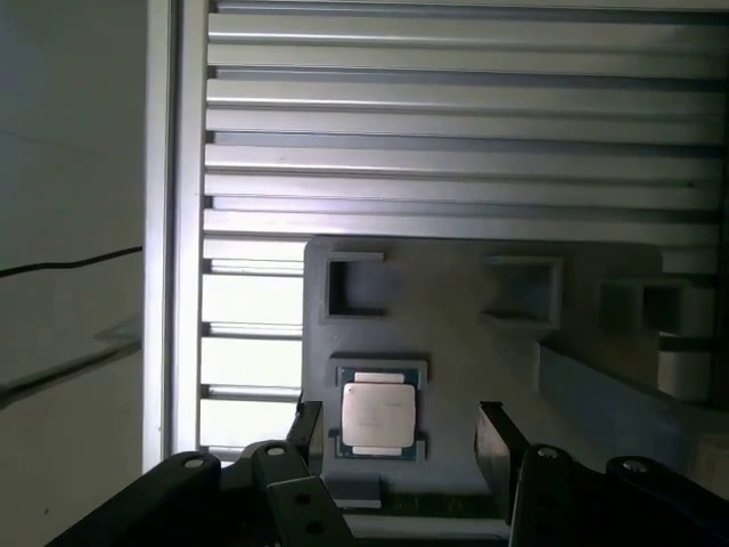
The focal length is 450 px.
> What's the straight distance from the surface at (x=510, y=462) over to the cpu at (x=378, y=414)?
Straight line: 154 millimetres.
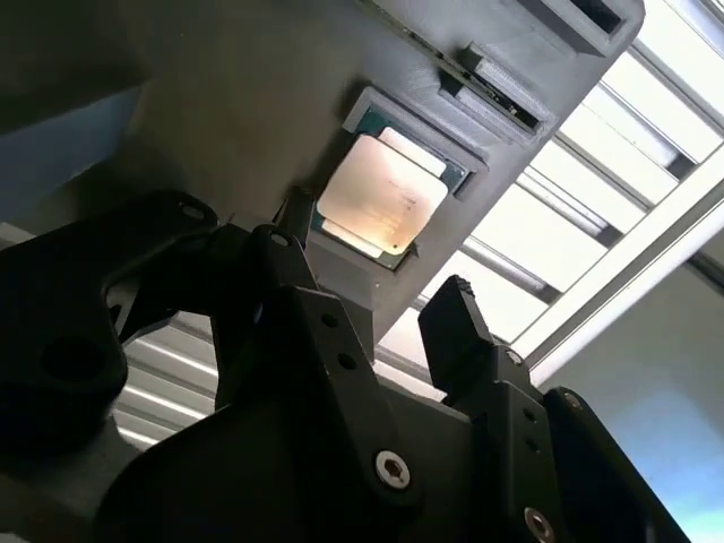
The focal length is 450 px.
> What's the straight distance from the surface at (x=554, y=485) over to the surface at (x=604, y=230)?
Straight line: 166 millimetres.
